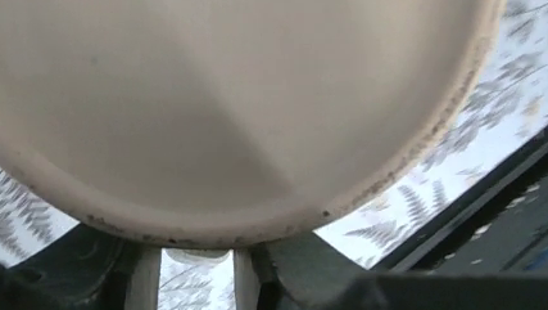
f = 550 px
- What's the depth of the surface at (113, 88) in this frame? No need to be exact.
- 10 cm
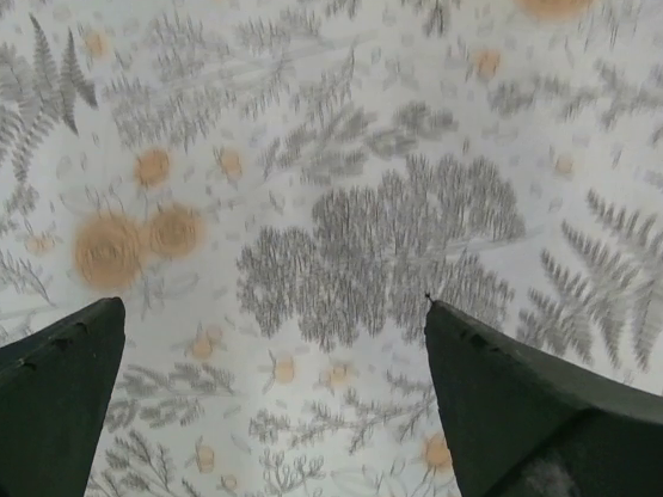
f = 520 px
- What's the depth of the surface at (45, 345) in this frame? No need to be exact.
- 10 cm
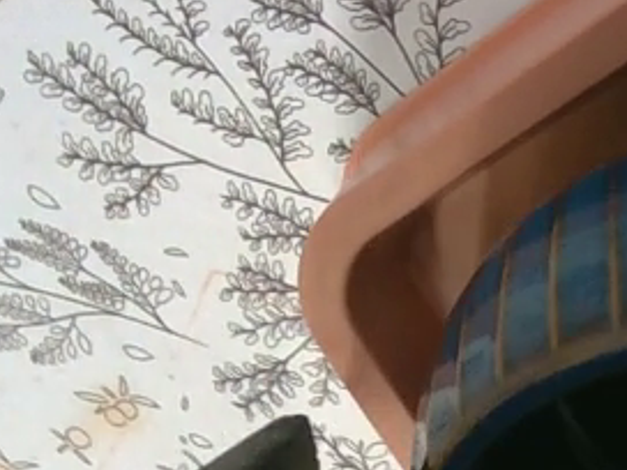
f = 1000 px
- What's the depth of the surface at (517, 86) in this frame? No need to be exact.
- 13 cm
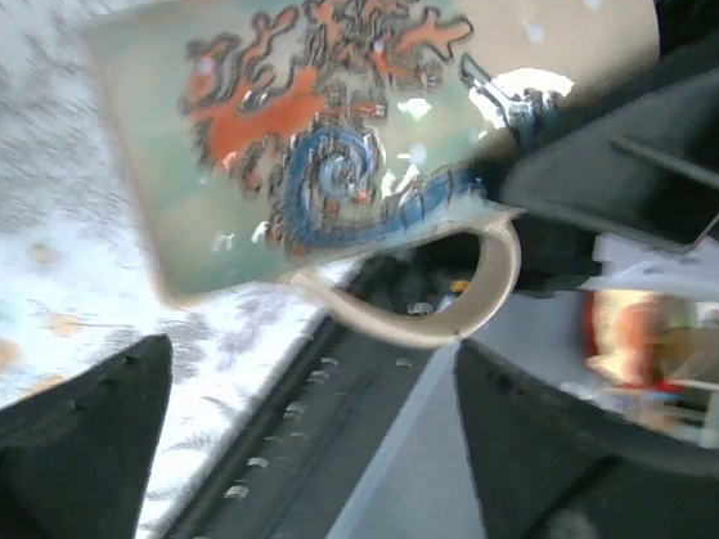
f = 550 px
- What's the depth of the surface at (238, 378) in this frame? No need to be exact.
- 39 cm
